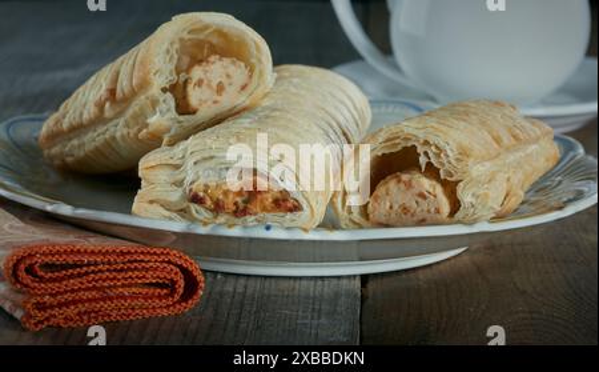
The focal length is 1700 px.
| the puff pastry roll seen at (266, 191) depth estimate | 68.8 cm |
